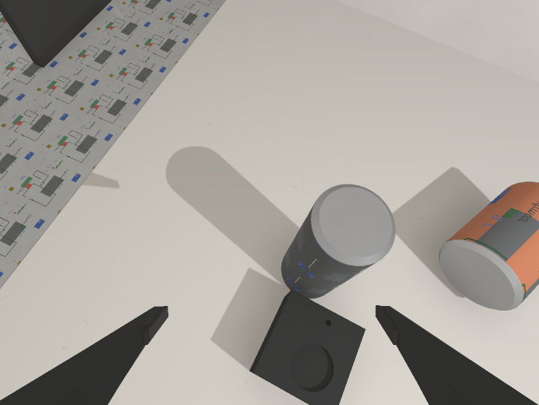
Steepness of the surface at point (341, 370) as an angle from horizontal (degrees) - 0 degrees
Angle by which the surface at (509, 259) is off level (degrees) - 2 degrees
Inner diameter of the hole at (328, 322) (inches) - 0.2 in
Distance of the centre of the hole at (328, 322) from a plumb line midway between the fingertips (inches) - 2.4 in
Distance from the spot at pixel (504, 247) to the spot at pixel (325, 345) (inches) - 6.5 in
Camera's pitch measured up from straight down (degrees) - 25 degrees
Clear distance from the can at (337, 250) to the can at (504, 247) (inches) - 3.7 in
